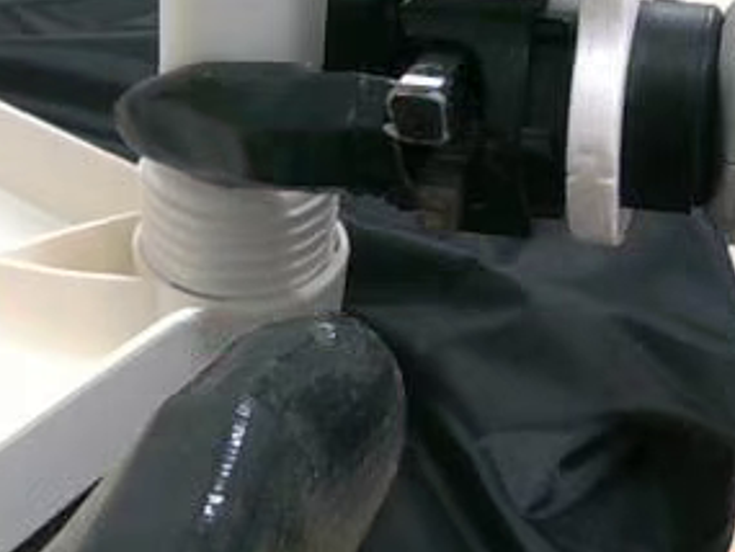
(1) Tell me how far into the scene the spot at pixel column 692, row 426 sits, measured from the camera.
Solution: 0.259 meters from the camera.
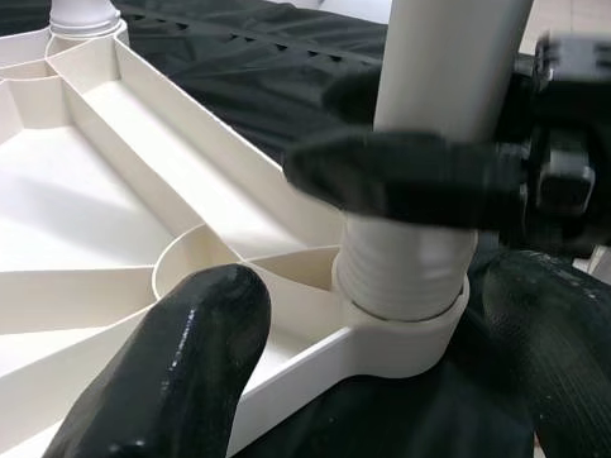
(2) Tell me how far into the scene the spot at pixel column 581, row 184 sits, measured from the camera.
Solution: 0.113 meters from the camera.
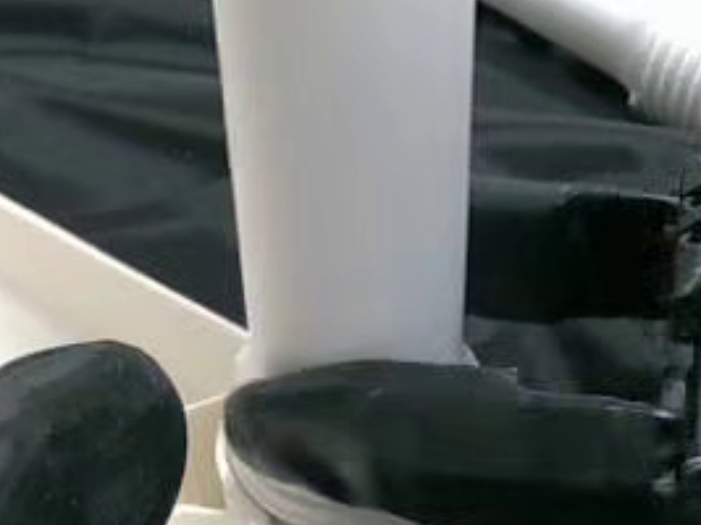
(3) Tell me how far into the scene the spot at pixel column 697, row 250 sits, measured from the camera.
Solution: 0.157 meters from the camera.
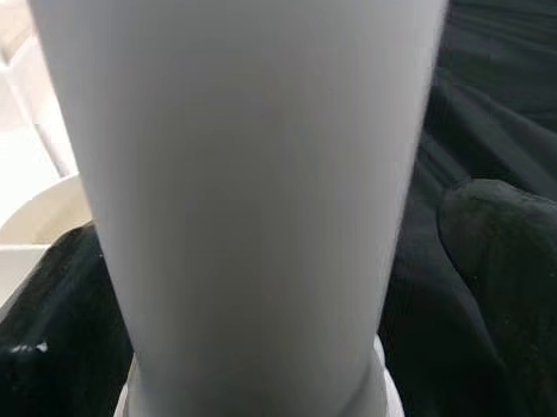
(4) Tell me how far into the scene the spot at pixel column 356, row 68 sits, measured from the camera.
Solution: 0.052 meters from the camera.
